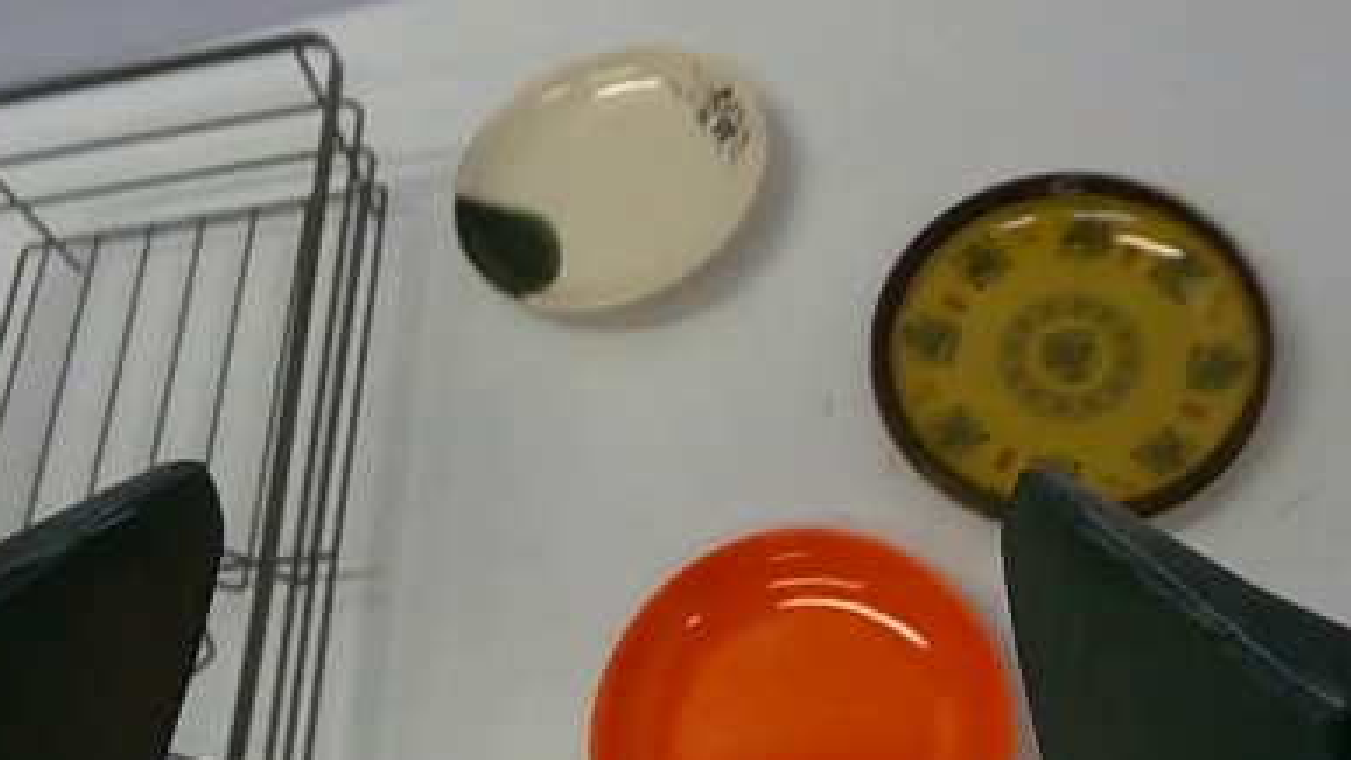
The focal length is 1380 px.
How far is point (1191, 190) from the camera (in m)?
0.57
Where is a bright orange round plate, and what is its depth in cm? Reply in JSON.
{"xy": [803, 744], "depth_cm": 49.5}
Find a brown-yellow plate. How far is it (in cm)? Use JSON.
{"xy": [1072, 323], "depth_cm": 54.6}
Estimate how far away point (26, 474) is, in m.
0.66
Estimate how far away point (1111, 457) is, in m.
0.52
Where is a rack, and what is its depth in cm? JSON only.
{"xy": [131, 281], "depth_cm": 70.4}
